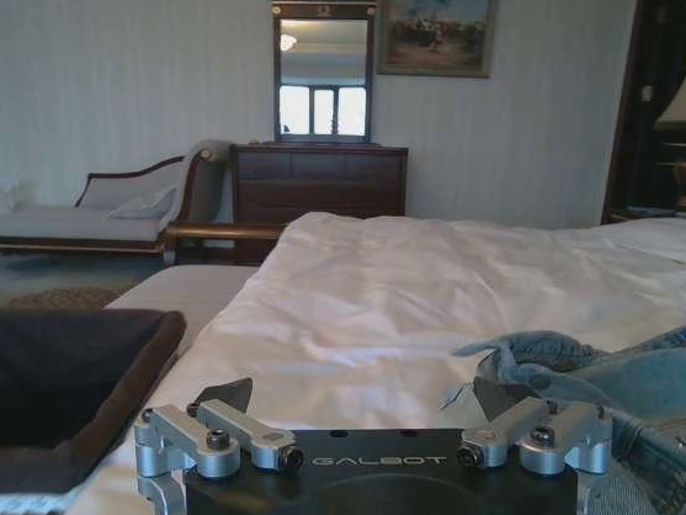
Can you tell how far point (446, 351) is from the camera? (in metres) Leave out the unit.

0.63

Can you tell how far point (335, 202) is from the camera? (in metres) Leave out the unit.

3.25

Can you tell how far point (346, 47) is from the camera? (in metres) Leave out the unit.

3.47

Can you tell how far point (541, 340) is from the camera? (in metres) Leave out the unit.

0.49

Can you tell how far point (522, 16) is from the camera? (in metres) Leave out the unit.

3.45

